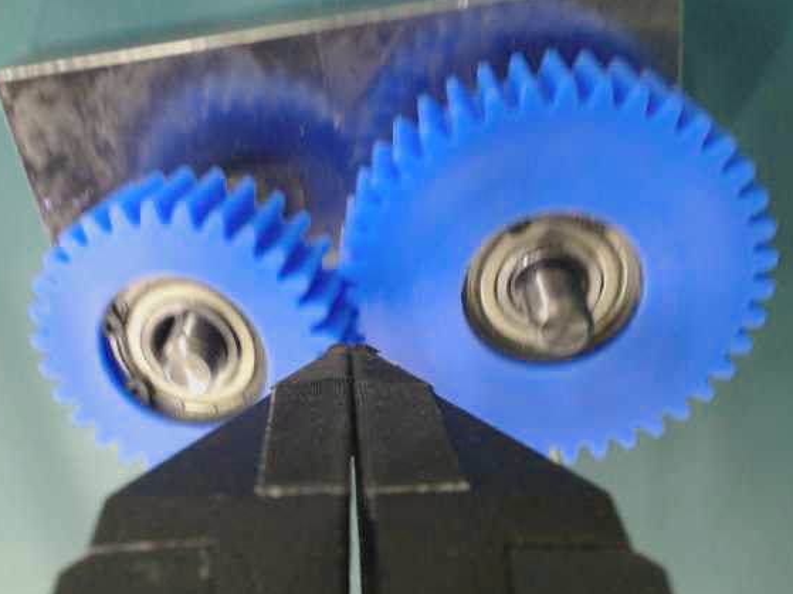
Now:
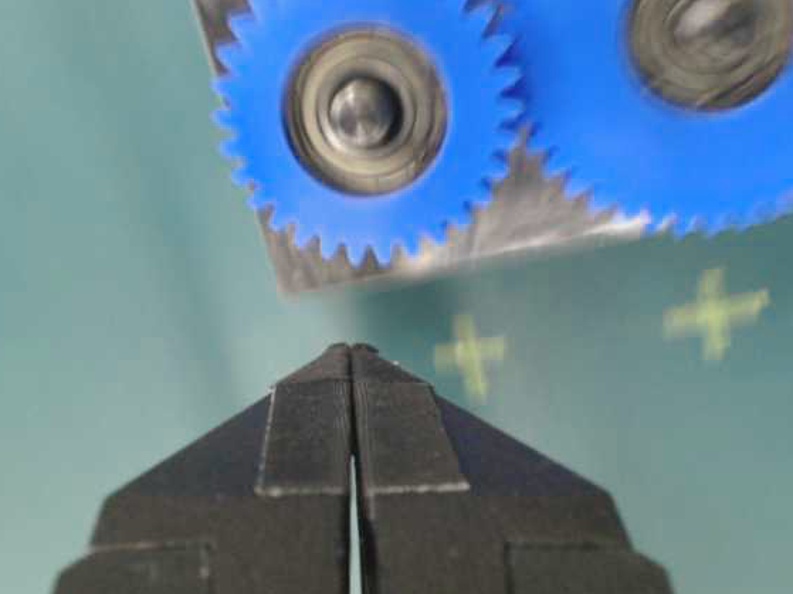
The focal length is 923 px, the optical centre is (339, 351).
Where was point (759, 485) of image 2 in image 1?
hidden
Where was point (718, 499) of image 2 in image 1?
hidden
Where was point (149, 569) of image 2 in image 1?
on the gripper
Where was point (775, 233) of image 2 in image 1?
hidden
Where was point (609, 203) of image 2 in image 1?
hidden
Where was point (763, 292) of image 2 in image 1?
hidden
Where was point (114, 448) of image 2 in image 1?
out of view
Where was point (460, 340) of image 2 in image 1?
hidden
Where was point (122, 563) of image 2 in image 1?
on the gripper
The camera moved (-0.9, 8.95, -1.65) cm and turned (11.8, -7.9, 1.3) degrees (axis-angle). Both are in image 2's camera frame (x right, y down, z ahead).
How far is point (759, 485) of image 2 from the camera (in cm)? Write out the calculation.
Match in image 1: hidden, so can't triangulate
Estimated depth ~ 28.8 cm
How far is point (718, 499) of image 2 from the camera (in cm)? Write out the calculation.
Match in image 1: hidden, so can't triangulate
Estimated depth ~ 29.2 cm
